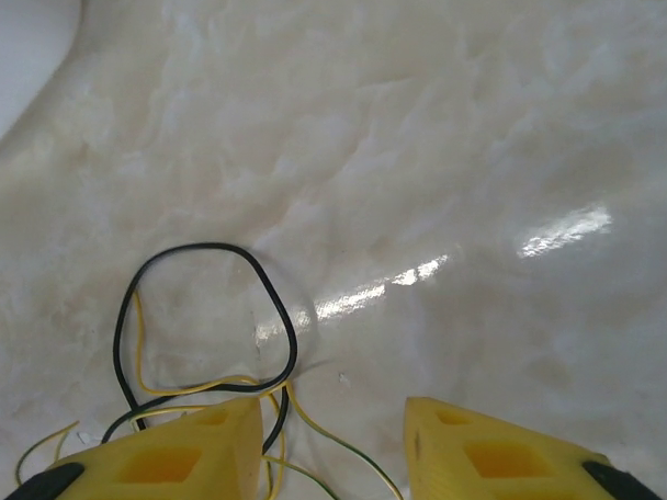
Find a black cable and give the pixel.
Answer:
(200, 246)

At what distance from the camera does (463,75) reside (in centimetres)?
16.9

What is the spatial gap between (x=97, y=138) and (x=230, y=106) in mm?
80

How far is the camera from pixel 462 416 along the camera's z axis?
8.0cm

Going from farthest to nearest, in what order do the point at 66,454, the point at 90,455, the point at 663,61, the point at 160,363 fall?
the point at 66,454
the point at 160,363
the point at 663,61
the point at 90,455

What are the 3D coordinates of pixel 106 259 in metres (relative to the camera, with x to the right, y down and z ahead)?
(-0.119, 0.005, 0.224)

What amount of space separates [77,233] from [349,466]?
0.183 meters

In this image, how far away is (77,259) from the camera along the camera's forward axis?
0.755ft

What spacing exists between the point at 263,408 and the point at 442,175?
0.427 feet

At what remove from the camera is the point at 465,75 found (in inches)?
6.64

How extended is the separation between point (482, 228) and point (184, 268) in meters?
0.138

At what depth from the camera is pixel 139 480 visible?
65mm

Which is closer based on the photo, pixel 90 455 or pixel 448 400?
pixel 90 455

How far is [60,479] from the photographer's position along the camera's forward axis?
5.9 cm

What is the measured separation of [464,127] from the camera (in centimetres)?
16.9

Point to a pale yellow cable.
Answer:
(137, 344)

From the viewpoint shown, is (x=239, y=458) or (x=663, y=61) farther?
(x=663, y=61)

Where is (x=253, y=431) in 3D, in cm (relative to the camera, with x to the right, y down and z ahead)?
(-1.6, 3.6, 8.4)

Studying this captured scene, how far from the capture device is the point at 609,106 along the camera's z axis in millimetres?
154
